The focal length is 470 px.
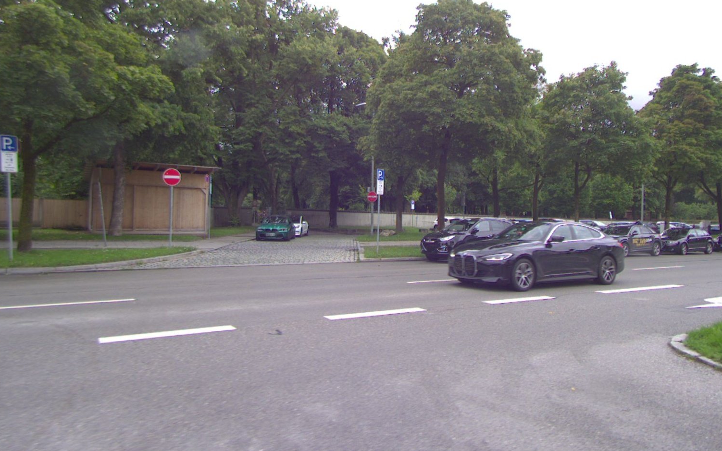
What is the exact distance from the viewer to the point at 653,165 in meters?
28.7

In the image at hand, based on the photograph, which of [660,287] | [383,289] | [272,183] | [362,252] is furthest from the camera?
[272,183]

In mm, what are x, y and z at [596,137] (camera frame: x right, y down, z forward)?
(11314, -4060, 22658)

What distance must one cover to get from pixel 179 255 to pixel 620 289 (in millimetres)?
12892

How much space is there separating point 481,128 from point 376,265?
316 inches

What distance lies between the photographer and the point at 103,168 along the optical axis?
25290 millimetres

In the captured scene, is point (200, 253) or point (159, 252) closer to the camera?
point (159, 252)

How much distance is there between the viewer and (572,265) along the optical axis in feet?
35.2

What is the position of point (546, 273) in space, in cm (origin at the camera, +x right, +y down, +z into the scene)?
(400, 98, 1028)

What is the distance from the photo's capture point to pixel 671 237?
82.6 feet

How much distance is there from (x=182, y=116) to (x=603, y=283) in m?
16.5

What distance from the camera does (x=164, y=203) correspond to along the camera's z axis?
2701cm

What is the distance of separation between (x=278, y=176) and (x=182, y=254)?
4255 centimetres

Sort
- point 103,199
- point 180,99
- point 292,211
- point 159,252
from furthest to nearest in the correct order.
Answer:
1. point 292,211
2. point 103,199
3. point 180,99
4. point 159,252

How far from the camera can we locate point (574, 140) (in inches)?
905

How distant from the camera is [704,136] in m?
27.7

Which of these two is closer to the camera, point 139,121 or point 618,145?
point 139,121

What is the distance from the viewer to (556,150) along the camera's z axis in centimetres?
2409

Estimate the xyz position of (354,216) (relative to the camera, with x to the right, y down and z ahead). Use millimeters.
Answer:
(-774, -941, 51420)

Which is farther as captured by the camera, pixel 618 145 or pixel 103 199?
pixel 103 199

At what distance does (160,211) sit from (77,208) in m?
7.36

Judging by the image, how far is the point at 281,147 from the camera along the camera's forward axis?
35075 millimetres

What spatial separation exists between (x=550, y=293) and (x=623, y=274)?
3844 millimetres
